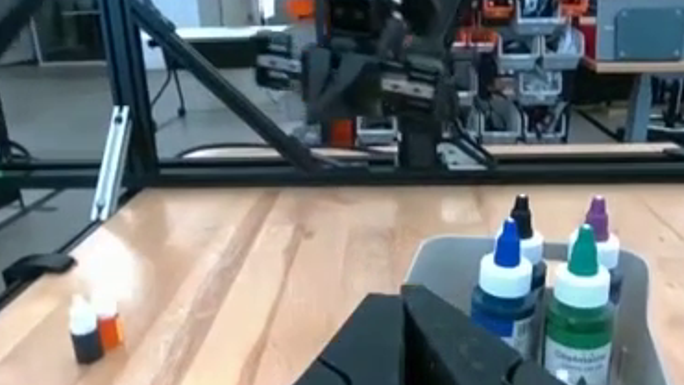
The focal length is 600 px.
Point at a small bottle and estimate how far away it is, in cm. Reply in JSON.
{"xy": [500, 302], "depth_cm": 31.9}
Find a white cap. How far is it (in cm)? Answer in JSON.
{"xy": [82, 310], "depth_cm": 41.3}
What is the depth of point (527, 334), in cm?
32.5
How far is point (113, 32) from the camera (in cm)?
70.6
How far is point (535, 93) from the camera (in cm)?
219.1
